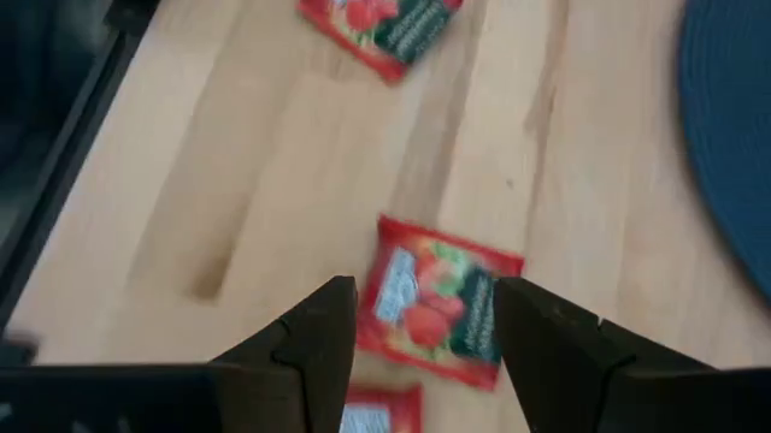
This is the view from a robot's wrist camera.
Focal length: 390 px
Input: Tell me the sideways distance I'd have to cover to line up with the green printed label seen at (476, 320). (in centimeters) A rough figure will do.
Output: Right by 3cm
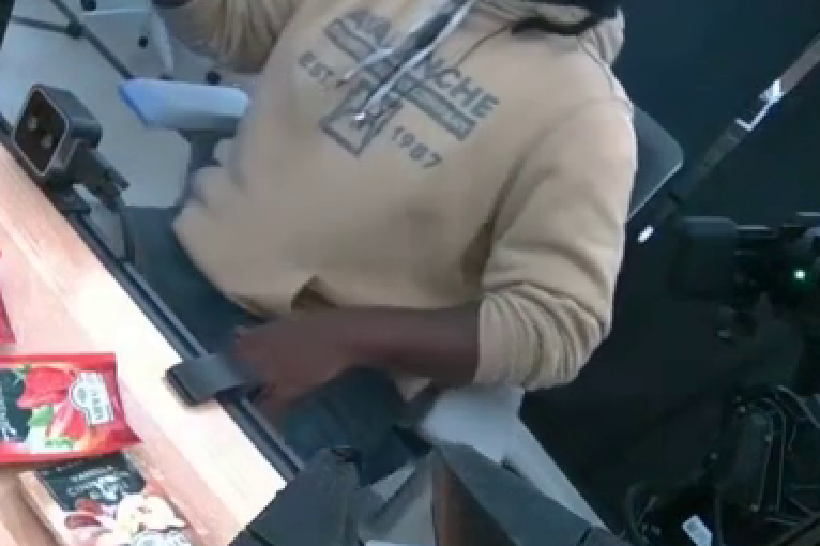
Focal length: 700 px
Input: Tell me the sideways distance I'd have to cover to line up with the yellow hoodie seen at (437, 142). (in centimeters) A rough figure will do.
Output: Right by 7cm
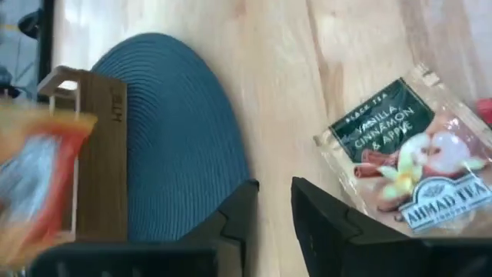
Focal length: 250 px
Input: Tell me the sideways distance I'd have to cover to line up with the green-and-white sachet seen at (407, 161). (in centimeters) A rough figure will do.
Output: Right by 7cm
